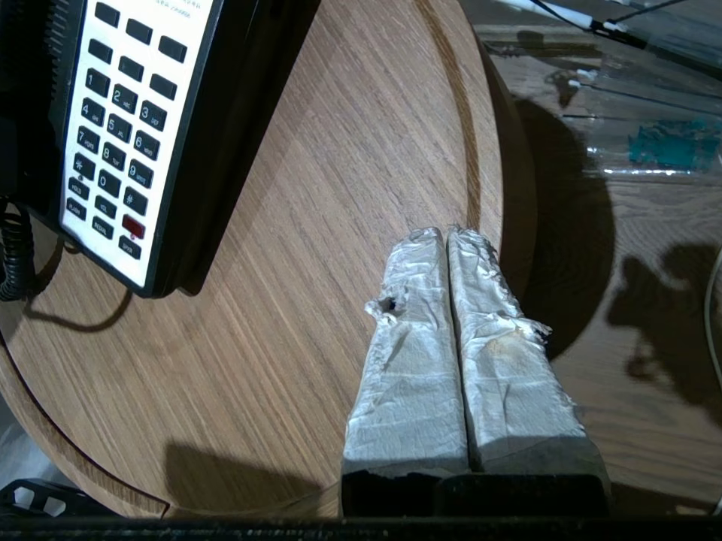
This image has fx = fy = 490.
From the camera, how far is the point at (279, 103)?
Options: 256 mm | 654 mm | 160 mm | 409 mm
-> 256 mm
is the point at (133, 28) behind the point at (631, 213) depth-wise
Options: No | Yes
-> No
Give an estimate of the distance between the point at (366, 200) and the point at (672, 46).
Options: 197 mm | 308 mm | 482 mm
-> 482 mm
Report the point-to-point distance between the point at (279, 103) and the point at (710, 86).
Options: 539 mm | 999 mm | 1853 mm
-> 539 mm
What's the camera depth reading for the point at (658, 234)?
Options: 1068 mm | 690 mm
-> 690 mm
